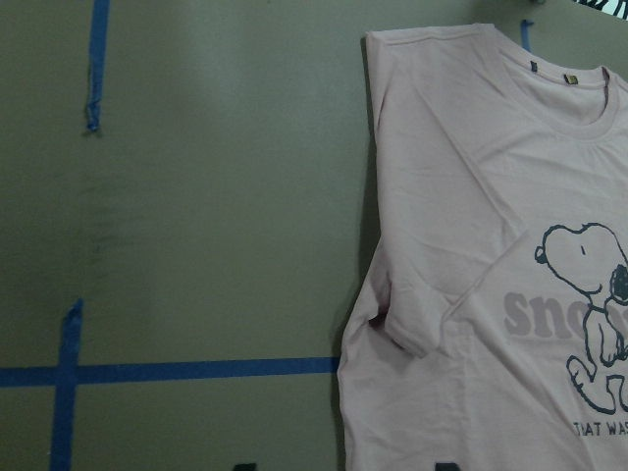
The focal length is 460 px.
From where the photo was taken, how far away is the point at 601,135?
476 mm

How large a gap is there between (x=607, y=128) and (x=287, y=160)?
0.37 m

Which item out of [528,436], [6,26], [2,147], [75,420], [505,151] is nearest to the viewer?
[75,420]

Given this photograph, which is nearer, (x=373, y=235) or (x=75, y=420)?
(x=75, y=420)

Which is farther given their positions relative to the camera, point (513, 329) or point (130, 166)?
point (513, 329)

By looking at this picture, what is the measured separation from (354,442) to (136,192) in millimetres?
209

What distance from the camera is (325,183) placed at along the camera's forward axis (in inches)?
13.37

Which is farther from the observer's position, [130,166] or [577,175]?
[577,175]

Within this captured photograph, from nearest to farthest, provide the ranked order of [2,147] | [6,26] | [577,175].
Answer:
[2,147] < [6,26] < [577,175]

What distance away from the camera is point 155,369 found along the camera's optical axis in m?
0.26

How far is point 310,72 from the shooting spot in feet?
1.19

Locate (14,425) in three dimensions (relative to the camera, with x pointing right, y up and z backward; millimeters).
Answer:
(-154, -96, -232)

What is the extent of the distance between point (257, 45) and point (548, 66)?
0.32m

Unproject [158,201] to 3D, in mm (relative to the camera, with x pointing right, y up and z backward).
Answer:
(-99, 23, -291)

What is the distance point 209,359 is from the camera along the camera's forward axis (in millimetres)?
275

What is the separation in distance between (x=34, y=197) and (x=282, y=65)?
0.20m

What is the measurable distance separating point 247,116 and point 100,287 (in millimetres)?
155

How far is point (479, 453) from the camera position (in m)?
0.32

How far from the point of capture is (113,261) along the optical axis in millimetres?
271

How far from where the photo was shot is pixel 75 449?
23.9 centimetres

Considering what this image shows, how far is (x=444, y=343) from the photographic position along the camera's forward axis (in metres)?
0.34

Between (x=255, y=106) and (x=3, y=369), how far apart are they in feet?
0.74

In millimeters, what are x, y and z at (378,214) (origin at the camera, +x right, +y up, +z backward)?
(49, 18, -349)
